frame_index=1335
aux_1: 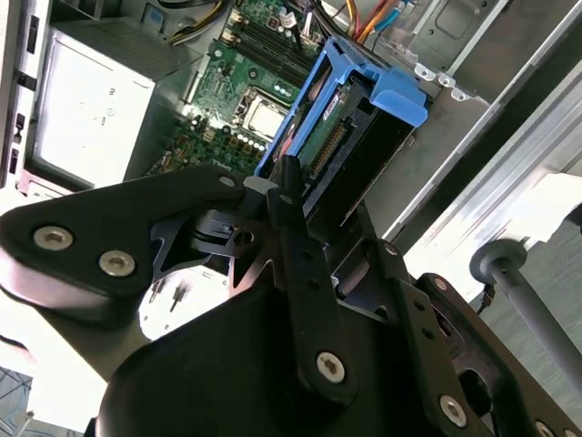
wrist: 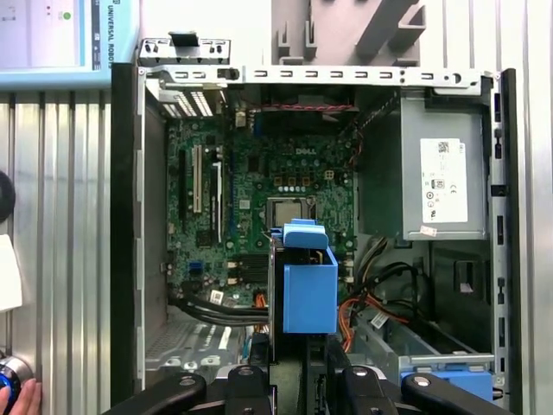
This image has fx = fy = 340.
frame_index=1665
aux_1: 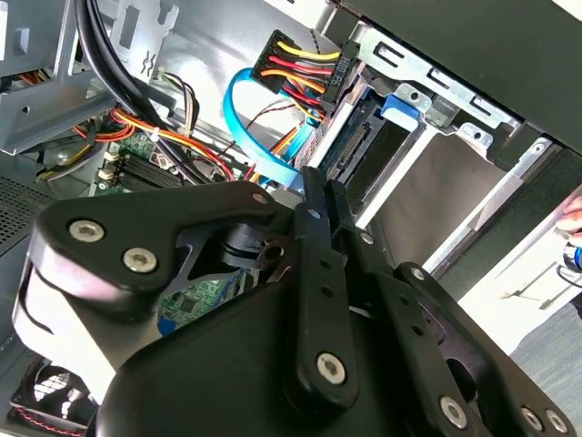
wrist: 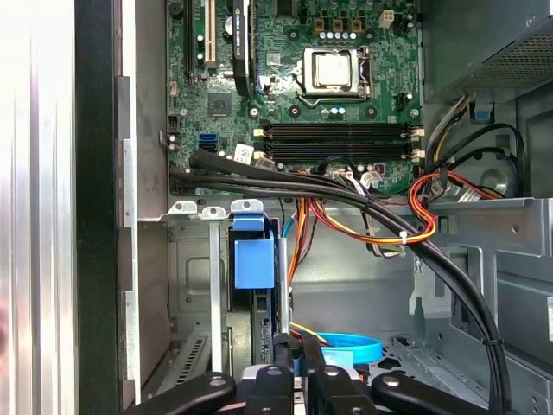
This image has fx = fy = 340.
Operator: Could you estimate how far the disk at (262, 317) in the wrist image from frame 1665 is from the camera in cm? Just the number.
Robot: 18.8
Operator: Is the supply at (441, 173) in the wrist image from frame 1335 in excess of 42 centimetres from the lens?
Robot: No
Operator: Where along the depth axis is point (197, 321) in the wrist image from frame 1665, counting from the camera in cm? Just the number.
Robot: 33.2
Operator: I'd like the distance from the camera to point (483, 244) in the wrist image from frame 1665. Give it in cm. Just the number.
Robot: 24.6
